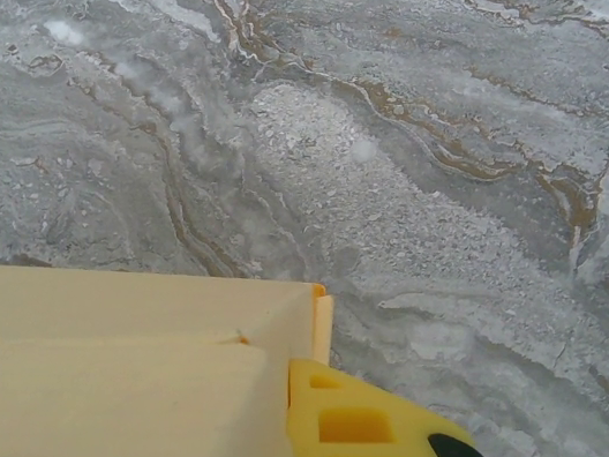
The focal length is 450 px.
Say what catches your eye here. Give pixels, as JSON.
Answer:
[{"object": "paper box", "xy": [84, 389]}]

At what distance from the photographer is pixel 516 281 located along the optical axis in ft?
0.625

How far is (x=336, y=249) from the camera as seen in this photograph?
0.202 m

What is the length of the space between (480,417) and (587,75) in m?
0.169

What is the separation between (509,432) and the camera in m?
0.171

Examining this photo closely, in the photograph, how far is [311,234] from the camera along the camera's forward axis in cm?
20.5

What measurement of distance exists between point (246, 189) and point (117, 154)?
7.4cm

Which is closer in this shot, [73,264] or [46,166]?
[73,264]

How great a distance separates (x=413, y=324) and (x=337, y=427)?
0.122 m

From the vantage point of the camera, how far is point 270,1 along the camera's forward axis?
25.8cm

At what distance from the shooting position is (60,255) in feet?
0.696

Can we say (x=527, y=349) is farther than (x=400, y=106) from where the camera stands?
No

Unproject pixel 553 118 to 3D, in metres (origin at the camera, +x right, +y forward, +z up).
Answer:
(0.117, 0.216, 0.052)

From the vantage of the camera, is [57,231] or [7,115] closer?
[57,231]

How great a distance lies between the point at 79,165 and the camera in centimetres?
23.0

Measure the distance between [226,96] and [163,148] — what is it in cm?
4.4

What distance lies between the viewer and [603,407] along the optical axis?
0.563 ft

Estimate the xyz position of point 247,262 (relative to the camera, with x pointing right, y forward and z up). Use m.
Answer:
(-0.026, 0.203, -0.015)
